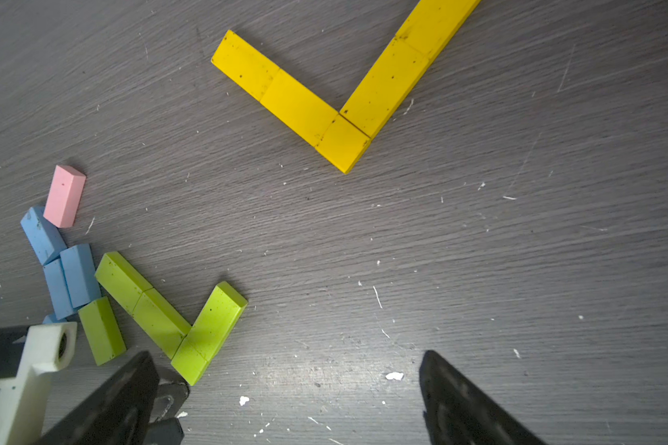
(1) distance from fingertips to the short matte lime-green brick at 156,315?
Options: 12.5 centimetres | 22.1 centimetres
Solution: 22.1 centimetres
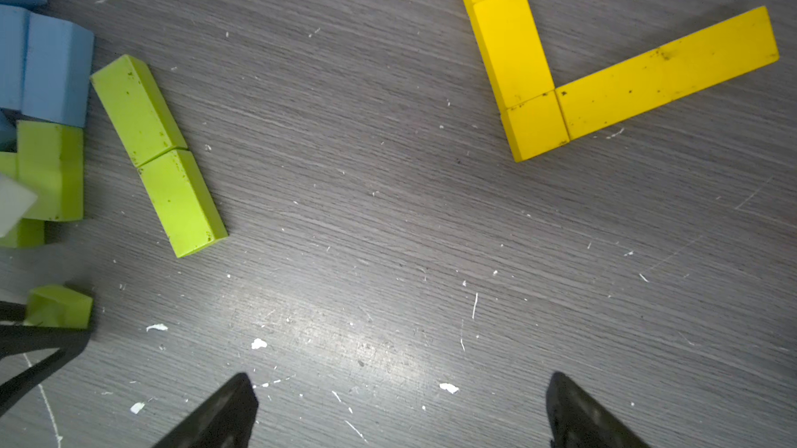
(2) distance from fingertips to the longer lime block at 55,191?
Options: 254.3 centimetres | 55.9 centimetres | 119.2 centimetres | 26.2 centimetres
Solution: 26.2 centimetres
